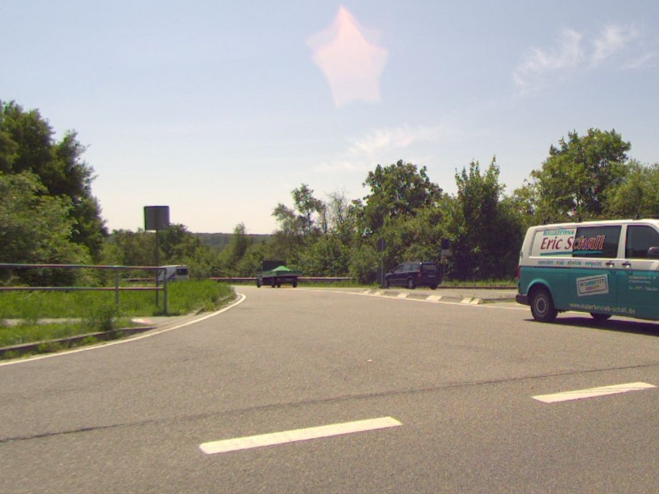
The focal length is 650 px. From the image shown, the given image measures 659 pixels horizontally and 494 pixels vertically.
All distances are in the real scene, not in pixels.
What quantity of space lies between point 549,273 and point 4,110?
3976 cm

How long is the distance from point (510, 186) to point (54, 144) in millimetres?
29275

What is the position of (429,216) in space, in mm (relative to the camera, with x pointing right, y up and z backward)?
(6980, 2041, -44177)

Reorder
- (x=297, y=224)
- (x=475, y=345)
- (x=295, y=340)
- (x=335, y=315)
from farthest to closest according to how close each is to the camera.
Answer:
(x=297, y=224), (x=335, y=315), (x=295, y=340), (x=475, y=345)

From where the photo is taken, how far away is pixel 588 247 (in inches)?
443

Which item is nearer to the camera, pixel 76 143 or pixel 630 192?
pixel 630 192

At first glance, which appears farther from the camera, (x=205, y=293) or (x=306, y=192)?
(x=306, y=192)

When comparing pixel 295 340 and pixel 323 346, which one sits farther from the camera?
pixel 295 340

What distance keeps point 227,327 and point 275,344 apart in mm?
2490

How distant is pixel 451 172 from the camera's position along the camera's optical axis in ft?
131

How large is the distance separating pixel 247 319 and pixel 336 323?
2010 millimetres

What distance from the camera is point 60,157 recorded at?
1682 inches

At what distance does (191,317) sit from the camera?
14236 millimetres

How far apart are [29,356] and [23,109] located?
121ft

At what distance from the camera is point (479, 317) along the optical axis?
41.6ft

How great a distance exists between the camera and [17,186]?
108 feet

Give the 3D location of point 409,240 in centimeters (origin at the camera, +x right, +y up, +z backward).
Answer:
(542, 45, -4316)

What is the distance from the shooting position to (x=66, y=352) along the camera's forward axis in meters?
9.21

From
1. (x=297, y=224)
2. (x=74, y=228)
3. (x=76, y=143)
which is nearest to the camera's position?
(x=74, y=228)

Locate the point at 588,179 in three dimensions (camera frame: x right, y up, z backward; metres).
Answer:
(17.88, 4.50, -42.58)

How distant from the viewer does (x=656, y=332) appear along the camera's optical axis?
9.66m

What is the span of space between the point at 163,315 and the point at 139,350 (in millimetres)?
5597

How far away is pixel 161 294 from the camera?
54.0 ft
